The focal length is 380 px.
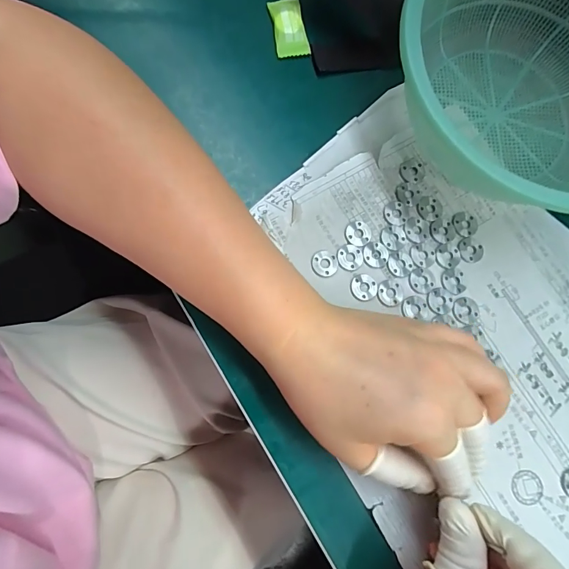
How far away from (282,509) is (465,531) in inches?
10.11

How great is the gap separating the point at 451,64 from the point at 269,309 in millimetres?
241

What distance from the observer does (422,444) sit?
173 mm

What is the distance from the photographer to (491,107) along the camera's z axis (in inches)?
11.32

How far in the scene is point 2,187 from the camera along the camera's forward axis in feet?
0.638

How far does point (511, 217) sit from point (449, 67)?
4.70 inches

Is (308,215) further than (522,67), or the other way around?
(522,67)

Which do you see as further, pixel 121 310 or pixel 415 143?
pixel 121 310

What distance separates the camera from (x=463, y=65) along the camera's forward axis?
290mm

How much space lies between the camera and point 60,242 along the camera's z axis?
0.527 meters

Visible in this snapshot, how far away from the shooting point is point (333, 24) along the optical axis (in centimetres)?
27.1

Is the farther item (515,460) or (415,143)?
(415,143)

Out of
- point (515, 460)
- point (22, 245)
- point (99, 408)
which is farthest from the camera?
point (22, 245)

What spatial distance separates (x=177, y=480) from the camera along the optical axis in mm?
400

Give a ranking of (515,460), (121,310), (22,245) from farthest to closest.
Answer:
(22,245) > (121,310) > (515,460)

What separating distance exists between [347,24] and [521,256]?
200 millimetres

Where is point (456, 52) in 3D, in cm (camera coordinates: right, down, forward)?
(12.7, -17.2, 29.1)

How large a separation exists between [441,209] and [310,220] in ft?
0.296

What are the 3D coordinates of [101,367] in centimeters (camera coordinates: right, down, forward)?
(-19.2, 8.7, 38.5)

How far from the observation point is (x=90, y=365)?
0.386 meters

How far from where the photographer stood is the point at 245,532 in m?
0.385

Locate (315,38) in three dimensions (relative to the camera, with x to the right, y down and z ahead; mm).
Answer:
(21, -177, 275)

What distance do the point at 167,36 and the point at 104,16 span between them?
4.9 cm
